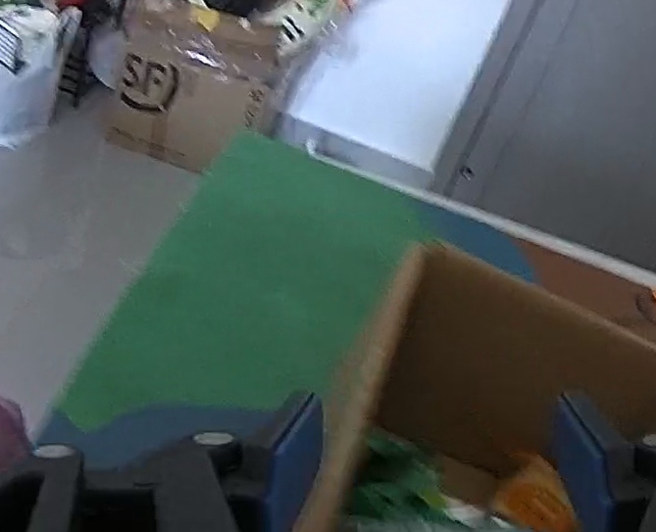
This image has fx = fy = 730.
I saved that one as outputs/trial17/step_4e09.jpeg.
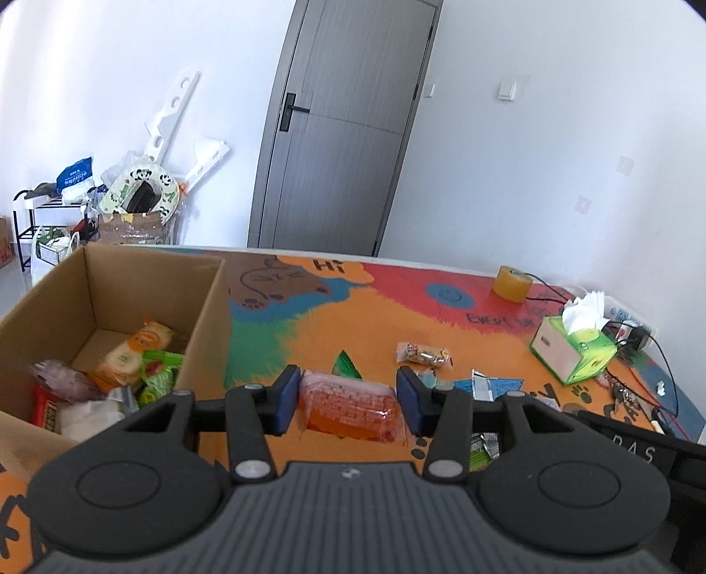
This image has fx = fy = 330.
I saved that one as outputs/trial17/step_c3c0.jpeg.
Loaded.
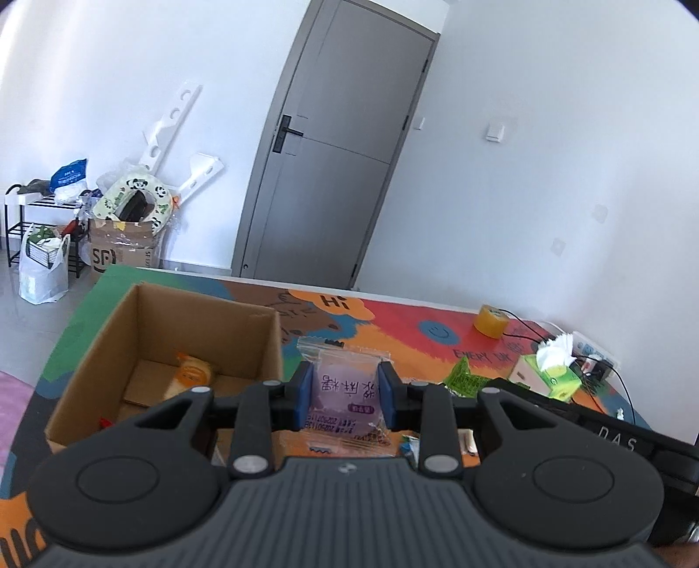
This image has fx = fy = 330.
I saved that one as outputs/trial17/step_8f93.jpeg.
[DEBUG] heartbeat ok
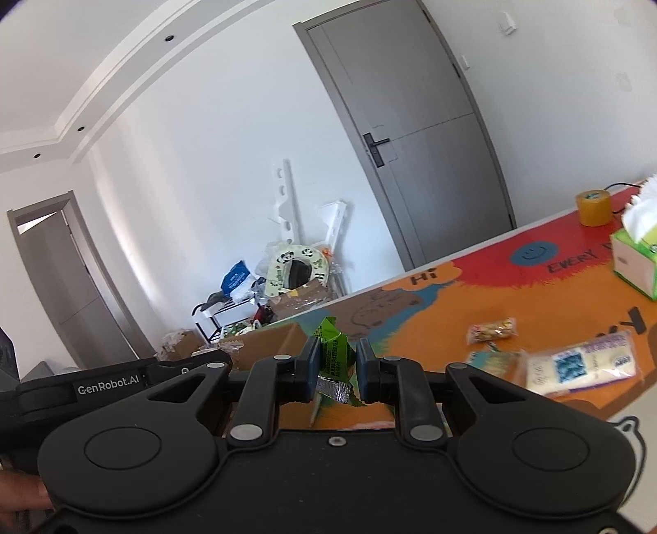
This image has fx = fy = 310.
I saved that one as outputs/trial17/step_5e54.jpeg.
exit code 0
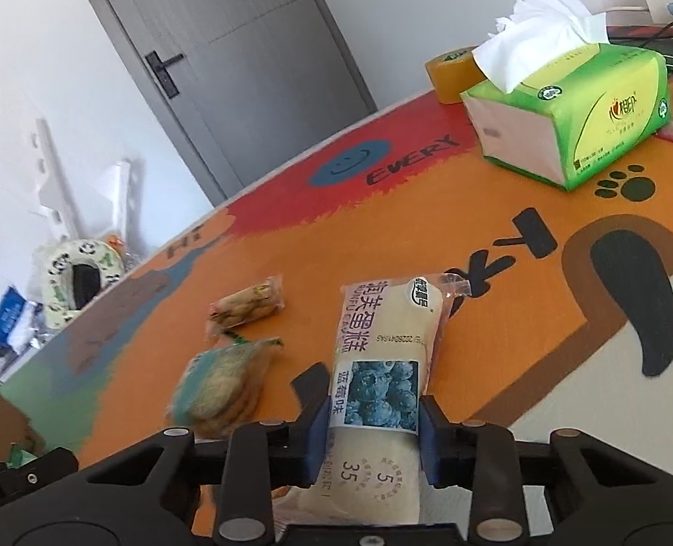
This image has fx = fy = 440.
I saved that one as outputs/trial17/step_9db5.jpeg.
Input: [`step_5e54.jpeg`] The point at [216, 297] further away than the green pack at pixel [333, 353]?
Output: Yep
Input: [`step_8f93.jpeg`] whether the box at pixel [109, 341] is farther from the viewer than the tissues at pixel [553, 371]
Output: Nope
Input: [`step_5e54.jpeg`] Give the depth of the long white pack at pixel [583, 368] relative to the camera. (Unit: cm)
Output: About 18.8 centimeters
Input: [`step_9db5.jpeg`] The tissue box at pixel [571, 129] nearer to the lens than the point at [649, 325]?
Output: Nope
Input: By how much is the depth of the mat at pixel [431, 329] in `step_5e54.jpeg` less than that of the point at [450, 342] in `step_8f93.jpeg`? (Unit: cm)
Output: 18.8 centimeters
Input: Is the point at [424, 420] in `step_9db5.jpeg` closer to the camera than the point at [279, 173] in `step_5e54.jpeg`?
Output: Yep
